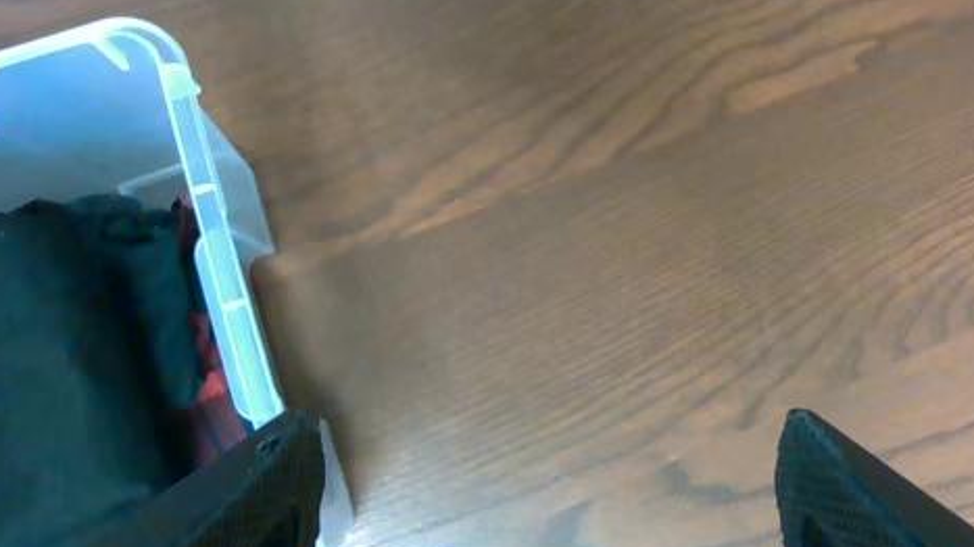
required lateral move for the black cloth at (38, 297):
Left.
TCP to the black cloth at (38, 297) along tool axis:
16.4 cm.
